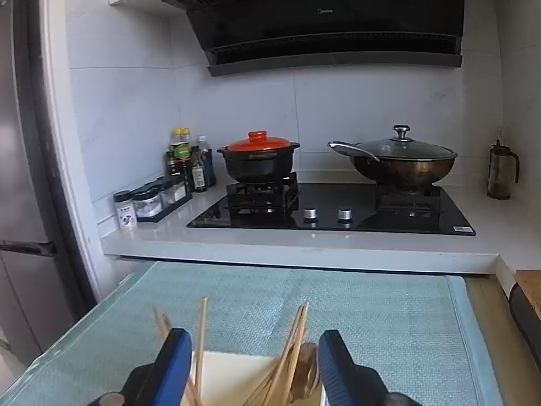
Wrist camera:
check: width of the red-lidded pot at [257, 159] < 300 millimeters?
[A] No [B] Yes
[B]
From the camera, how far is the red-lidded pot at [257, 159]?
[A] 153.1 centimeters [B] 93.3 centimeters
[B]
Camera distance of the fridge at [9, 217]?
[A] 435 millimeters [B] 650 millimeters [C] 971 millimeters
[C]
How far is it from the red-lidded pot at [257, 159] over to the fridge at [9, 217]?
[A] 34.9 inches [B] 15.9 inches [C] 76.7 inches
[A]
